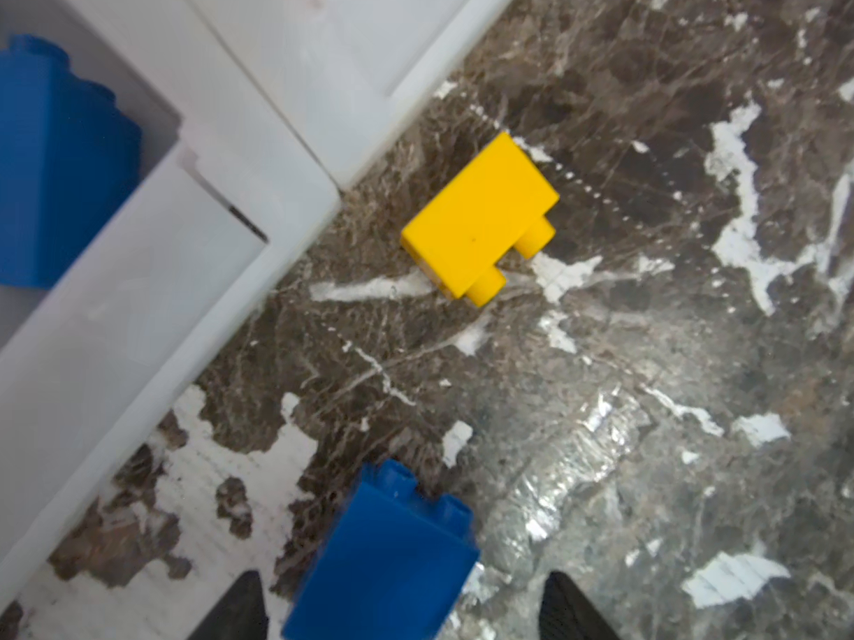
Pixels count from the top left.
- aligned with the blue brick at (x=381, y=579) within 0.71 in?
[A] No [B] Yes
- B
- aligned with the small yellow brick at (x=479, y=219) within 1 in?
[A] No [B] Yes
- A
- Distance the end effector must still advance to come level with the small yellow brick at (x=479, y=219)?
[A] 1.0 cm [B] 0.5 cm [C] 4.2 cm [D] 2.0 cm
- C
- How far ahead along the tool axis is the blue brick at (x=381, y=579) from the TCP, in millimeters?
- 10 mm.
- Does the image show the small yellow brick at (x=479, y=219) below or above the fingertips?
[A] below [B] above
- B
